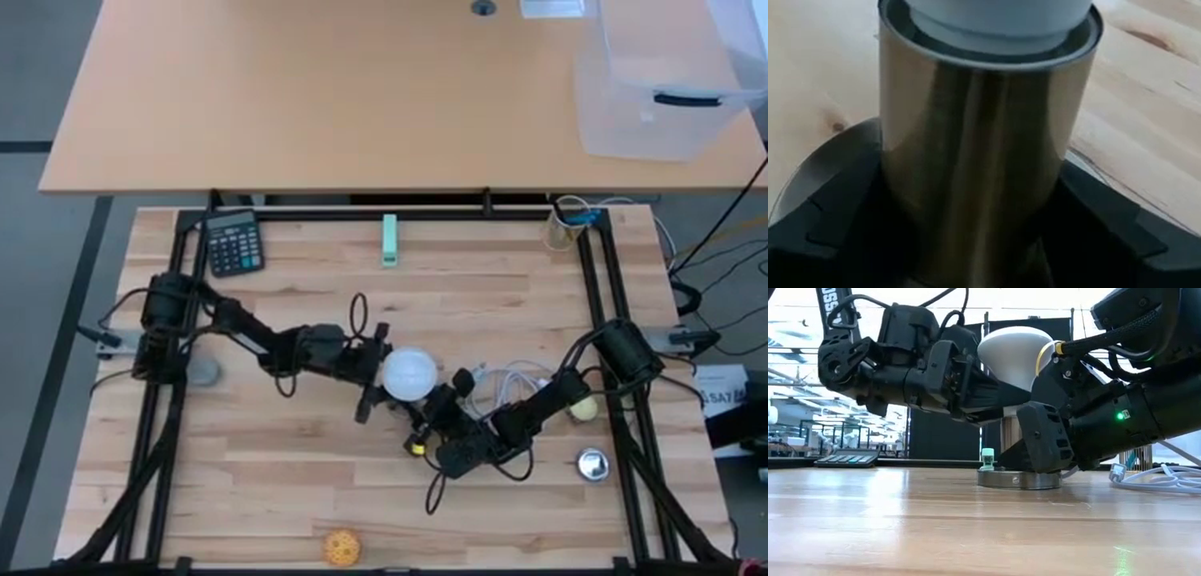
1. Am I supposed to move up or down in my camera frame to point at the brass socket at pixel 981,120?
up
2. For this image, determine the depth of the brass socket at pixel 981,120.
about 6.4cm
